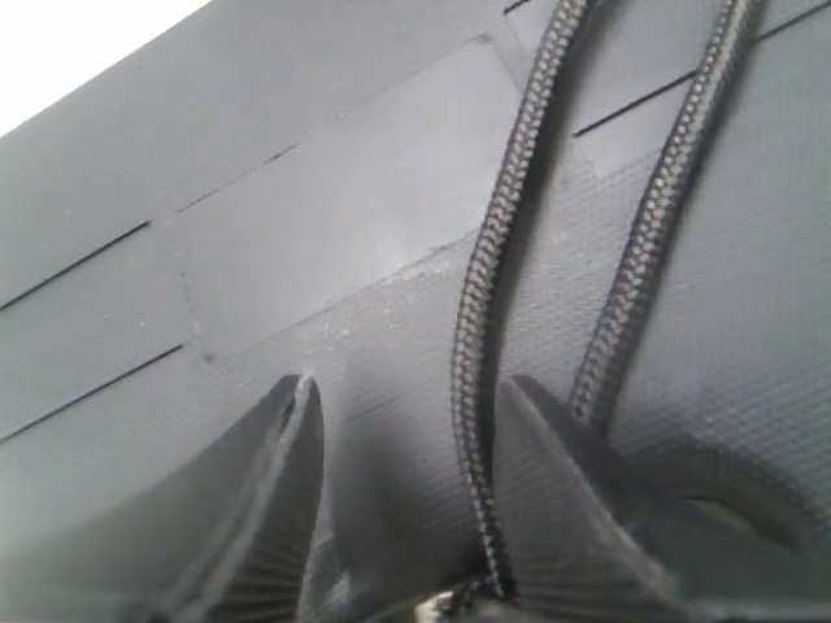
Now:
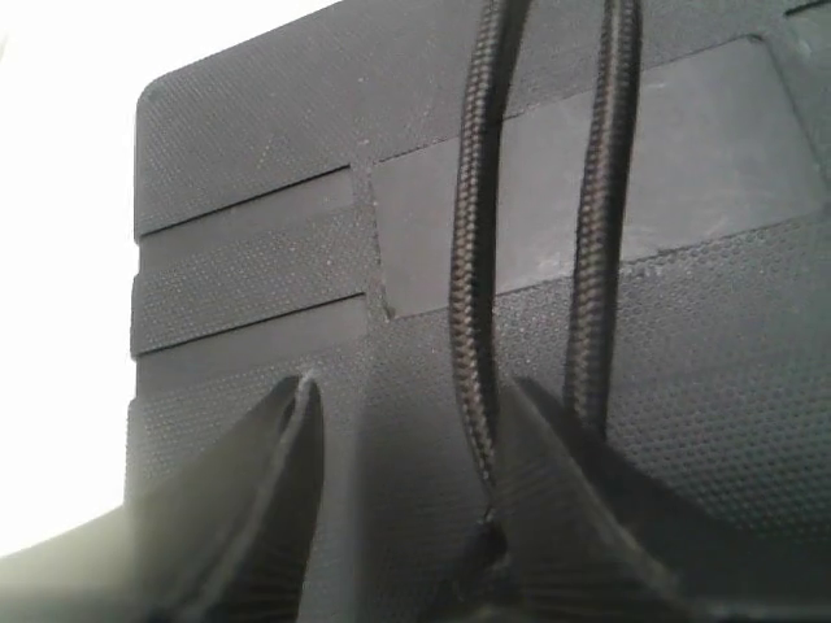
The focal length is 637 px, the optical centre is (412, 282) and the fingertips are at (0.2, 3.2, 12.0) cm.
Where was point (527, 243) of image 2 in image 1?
[322, 266]
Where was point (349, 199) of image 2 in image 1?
[153, 255]
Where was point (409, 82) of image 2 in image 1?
[196, 127]
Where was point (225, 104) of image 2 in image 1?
[17, 188]
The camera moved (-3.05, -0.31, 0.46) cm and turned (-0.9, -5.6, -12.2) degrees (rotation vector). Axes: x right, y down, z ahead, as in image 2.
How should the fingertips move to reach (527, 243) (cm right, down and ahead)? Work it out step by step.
In image 1: (322, 266)
Lens distortion: small
With the camera's turn undone = (322, 266) rotated by (0.9, 5.6, 12.2) degrees = (391, 244)
Disparity in x = 391 - 527 = -136 px
Pixels from centre = 391 - 412 = -21 px
Depth = (focal length × move right - pixels from centre × move ahead) / disparity = (637 × (-3.05) - (-21) × 0.46) / (-136) = (-1942.85 - (-9.66)) / (-136) = -1933.19 / (-136) = 14.2 cm
Right of the camera = (x - centre x) × depth / focal length = (527 - 412) × 14.2 / 637 = 2.6 cm
Down from the camera = (y - centre y) × depth / focal length = (243 - 282) × 14.2 / 637 = -0.9 cm
Offset = (right, down, depth) - fingertips = (2.6, -0.9, 14.2) - (0.2, 3.2, 12.0) = (2.4, -4.1, 2.2) cm
Between the fingers? no
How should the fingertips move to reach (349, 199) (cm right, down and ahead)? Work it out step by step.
In image 1: (153, 255)
Lens distortion: small
With the camera's turn undone = (153, 255) rotated by (0.9, 5.6, 12.2) degrees = (234, 200)
Disparity in x = 234 - 349 = -115 px
Pixels from centre = 234 - 412 = -178 px
Depth = (focal length × move right - pixels from centre × move ahead) / disparity = (637 × (-3.05) - (-178) × 0.46) / (-115) = (-1942.85 - (-81.88)) / (-115) = -1860.97 / (-115) = 16.2 cm
Right of the camera = (x - centre x) × depth / focal length = (349 - 412) × 16.2 / 637 = -1.6 cm
Down from the camera = (y - centre y) × depth / focal length = (199 - 282) × 16.2 / 637 = -2.1 cm
Offset = (right, down, depth) - fingertips = (-1.6, -2.1, 16.2) - (0.2, 3.2, 12.0) = (-1.8, -5.3, 4.2) cm
Between the fingers? no
